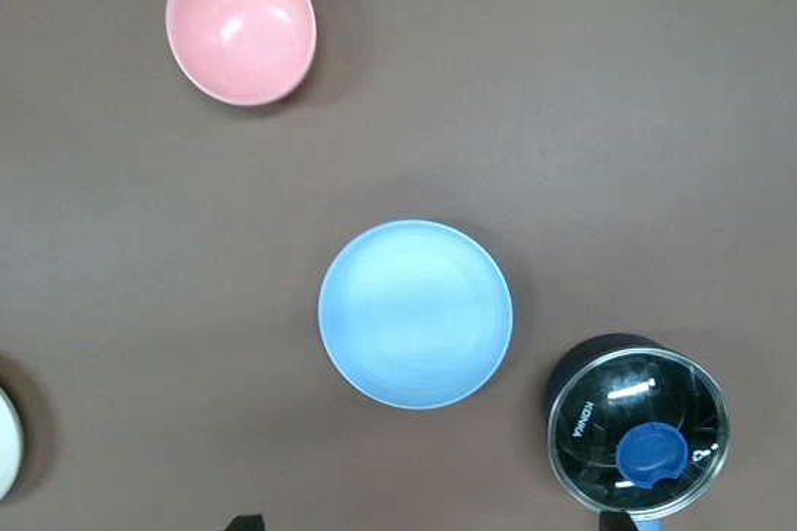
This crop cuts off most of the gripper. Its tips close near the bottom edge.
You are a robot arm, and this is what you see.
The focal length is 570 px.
How far do the arm's fingertips sit from the blue plate at (413, 299)? Use mm. Leave out the unit.
442
